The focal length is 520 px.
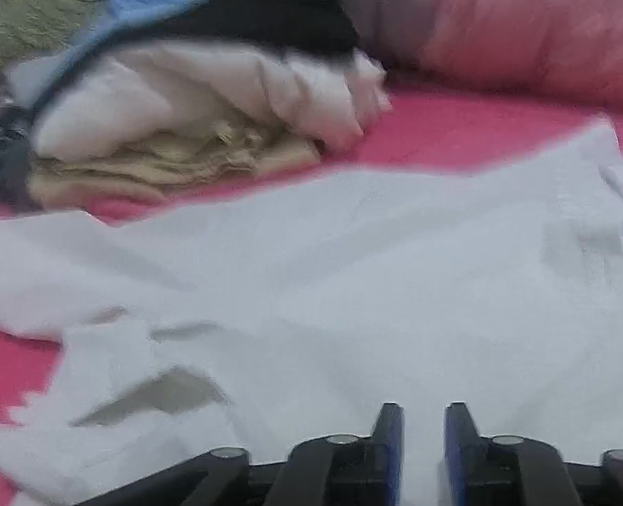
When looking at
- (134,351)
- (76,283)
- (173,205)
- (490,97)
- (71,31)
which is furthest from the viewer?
(71,31)

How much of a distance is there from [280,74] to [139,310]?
8.35 inches

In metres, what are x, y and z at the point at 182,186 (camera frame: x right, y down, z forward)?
(-0.100, -0.051, 0.392)

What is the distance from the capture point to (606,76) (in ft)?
1.297

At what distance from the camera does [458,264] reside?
251 mm

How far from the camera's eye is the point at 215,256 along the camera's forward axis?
0.918ft

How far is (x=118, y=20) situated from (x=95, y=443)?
1.075 ft

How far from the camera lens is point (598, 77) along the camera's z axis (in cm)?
40.0

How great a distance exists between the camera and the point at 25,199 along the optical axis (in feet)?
1.269

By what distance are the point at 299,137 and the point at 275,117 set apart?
0.085ft

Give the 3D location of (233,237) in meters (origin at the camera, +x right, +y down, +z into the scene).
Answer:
(-0.044, -0.009, 0.294)

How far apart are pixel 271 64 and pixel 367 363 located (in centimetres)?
25.1

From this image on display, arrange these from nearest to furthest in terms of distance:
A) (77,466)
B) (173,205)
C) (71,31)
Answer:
1. (77,466)
2. (173,205)
3. (71,31)

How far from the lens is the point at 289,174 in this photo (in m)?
0.393

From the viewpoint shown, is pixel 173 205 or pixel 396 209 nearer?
pixel 396 209

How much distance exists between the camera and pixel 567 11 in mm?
382

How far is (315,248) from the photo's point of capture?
0.898 ft

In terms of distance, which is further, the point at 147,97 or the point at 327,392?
the point at 147,97

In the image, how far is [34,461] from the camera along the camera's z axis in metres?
0.152

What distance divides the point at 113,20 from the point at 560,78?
1.285 feet

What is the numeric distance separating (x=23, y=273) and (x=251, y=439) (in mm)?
206

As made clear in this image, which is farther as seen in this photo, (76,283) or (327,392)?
(76,283)

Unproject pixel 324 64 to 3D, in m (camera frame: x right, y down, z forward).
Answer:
(0.006, -0.142, 0.380)
